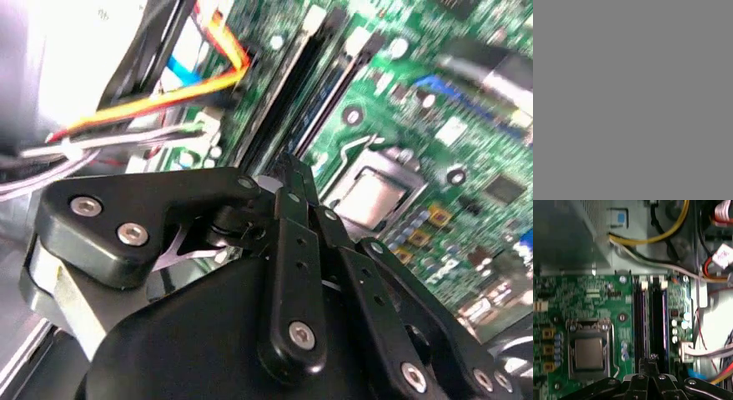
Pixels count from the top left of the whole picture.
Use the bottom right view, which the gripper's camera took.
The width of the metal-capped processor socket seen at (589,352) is 3 centimetres.
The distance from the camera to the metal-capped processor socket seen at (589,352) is 19 centimetres.
